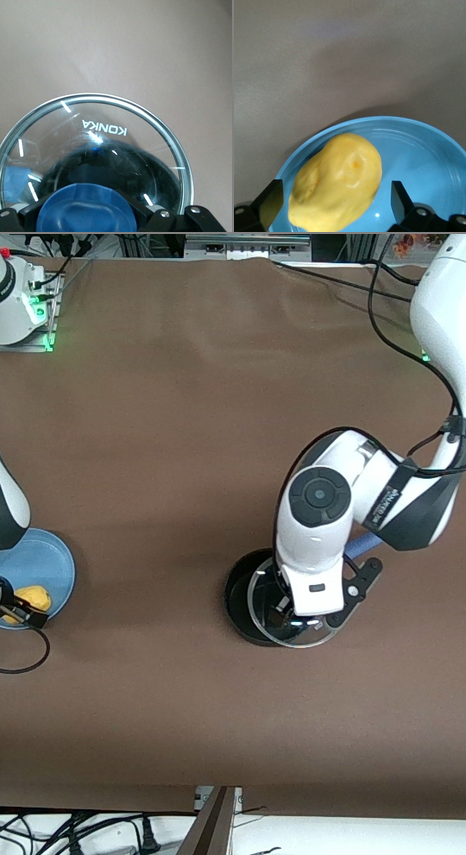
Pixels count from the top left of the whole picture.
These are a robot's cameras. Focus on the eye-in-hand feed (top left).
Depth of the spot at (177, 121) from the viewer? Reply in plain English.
As far as I can tell, the spot at (177, 121) is 28cm from the camera.

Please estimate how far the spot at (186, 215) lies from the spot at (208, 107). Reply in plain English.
Going straight from the spot at (186, 215) to the spot at (208, 107) covers 22cm.

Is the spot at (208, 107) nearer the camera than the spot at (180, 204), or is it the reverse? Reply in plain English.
Between the spot at (208, 107) and the spot at (180, 204), the lens is nearest to the spot at (180, 204).

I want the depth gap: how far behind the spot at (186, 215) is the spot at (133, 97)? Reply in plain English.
The additional distance from the camera to the spot at (133, 97), beyond the spot at (186, 215), is 17cm.

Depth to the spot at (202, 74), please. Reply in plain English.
Seen from the camera, the spot at (202, 74) lies at a depth of 29cm.

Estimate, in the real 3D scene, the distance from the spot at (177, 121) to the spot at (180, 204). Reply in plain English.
Between the spot at (177, 121) and the spot at (180, 204), the distance is 14cm.

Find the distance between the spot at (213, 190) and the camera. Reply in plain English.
Seen from the camera, the spot at (213, 190) lies at a depth of 29cm.

